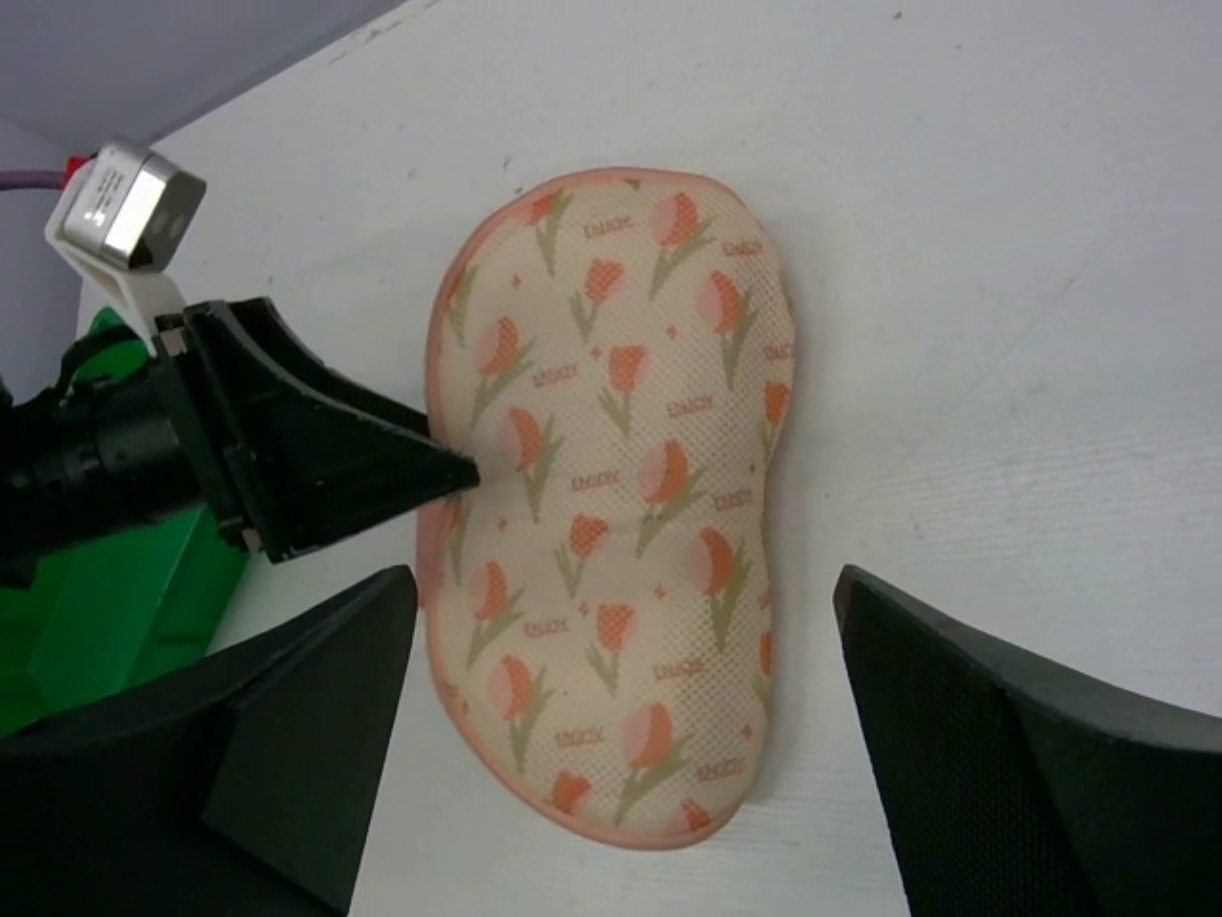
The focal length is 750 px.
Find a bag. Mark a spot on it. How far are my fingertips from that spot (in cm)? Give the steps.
Where the fingertips would meet: at (619, 561), depth ~ 14.9 cm
Bag: at (611, 478), depth ~ 36.2 cm
Ahead = object depth - fingertip depth = 36.2 - 14.9 = 21.3 cm
Right of the fingertips ~ -0.6 cm
Down from the fingertips ~ -1.4 cm
Total distance = sqrt(ahead**2 + right**2 + down**2) = sqrt(21.3**2 + (-0.6)**2 + (-1.4)**2) = 21.4 cm
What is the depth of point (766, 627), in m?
0.354
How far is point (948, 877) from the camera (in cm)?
9.6
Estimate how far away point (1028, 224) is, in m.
0.344
